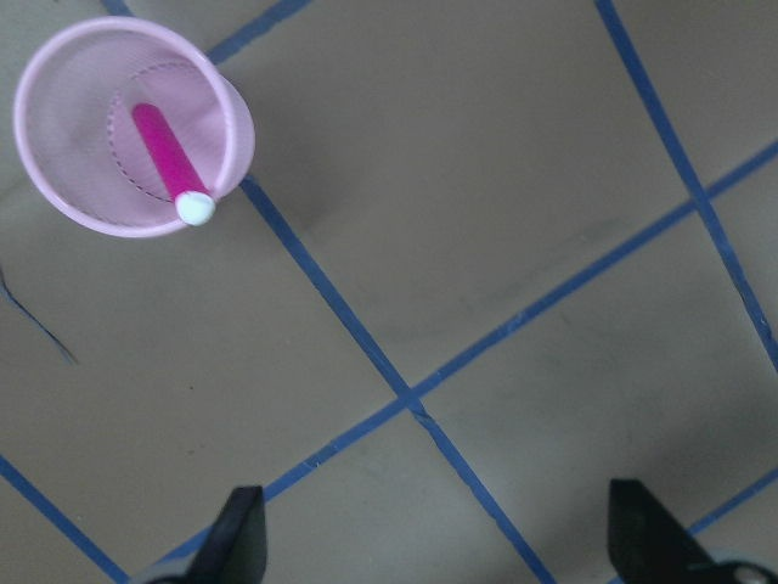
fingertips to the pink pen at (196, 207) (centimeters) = 15
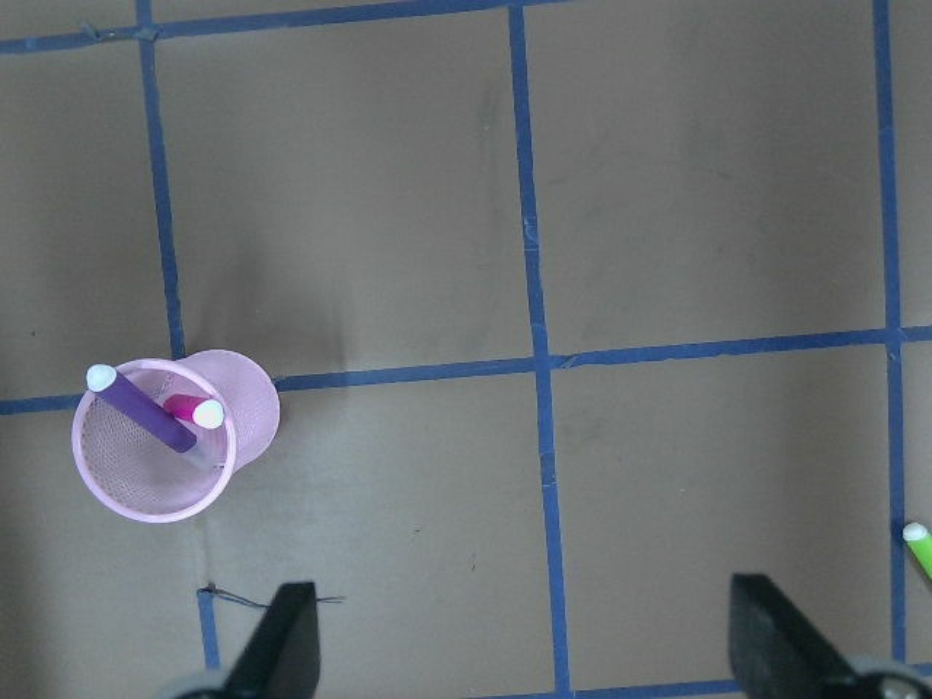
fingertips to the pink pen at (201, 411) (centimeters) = 25
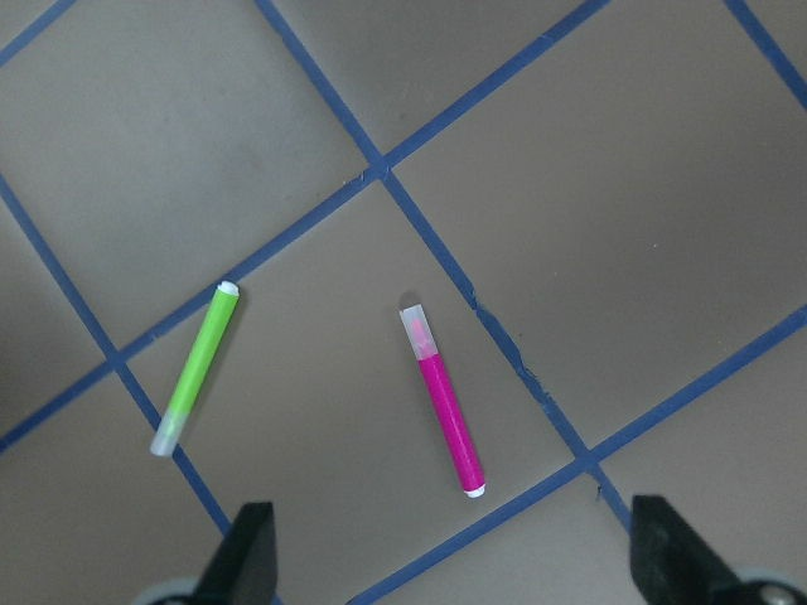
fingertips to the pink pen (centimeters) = 23
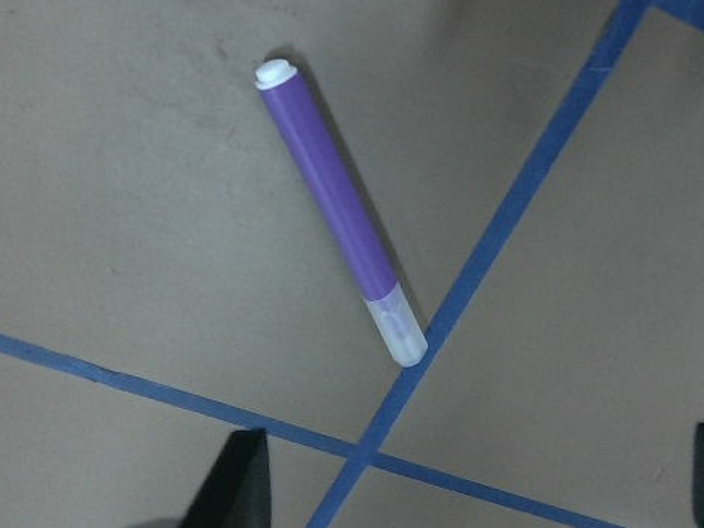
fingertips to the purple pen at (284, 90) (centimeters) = 13
